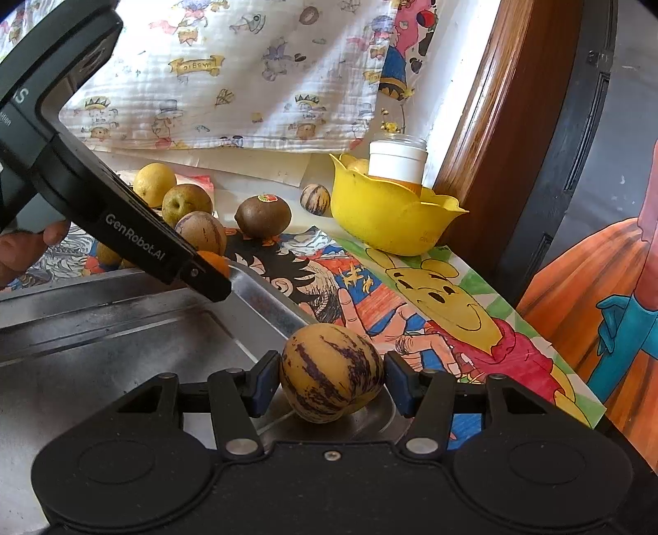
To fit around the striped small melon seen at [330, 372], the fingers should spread 44 millimetres.
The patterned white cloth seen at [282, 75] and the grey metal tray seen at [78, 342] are 424 millimetres apart.
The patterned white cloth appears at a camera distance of 373 millimetres.
